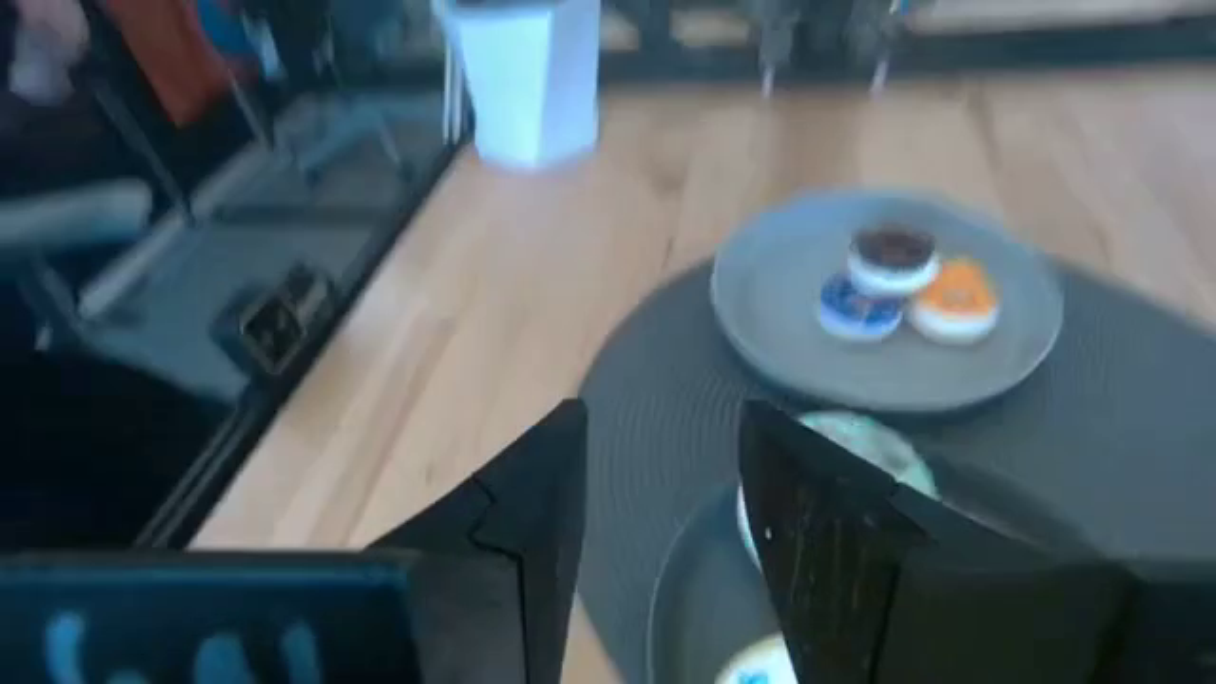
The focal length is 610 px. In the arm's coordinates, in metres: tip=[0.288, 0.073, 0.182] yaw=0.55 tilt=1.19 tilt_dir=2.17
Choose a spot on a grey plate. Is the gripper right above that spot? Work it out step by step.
Grey plate: at (988, 352)
Spot straight below the gripper: below the image
Error right in the image ≈ 0.181 m
Error up in the image ≈ 0.181 m
Image right, in the arm's axes = (cos(yaw), sin(yaw)) = (cos(0.55), sin(0.55)) = (0.853, 0.523)
Image up, in the arm's axes = (-sin(yaw), cos(yaw)) = (-0.523, 0.853)
Move = error right × image right + error up × image up = 0.181 × (0.853, 0.523) + 0.181 × (-0.523, 0.853) = (0.060, 0.249) m
Target = tip + move = (0.288, 0.073) + (0.060, 0.249) = (0.348, 0.322) m
Length of the move = √(0.060² + 0.249²) = 0.256 m
Lined up (within 0.02 m)? 0.256 ≥ 0.02, so no
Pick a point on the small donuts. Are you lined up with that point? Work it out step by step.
Small donuts: at (890, 247)
Spot straight below the gripper: below the image
Error right in the image ≈ 0.140 m
Error up in the image ≈ 0.239 m
Image right, in the arm's axes = (cos(yaw), sin(yaw)) = (cos(0.55), sin(0.55)) = (0.853, 0.523)
Image up, in the arm's axes = (-sin(yaw), cos(yaw)) = (-0.523, 0.853)
Move = error right × image right + error up × image up = 0.140 × (0.853, 0.523) + 0.239 × (-0.523, 0.853) = (-0.006, 0.277) m
Target = tip + move = (0.288, 0.073) + (-0.006, 0.277) = (0.282, 0.350) m
Length of the move = √((-0.006)² + 0.277²) = 0.277 m
Lined up (within 0.02 m)? 0.277 ≥ 0.02, so no
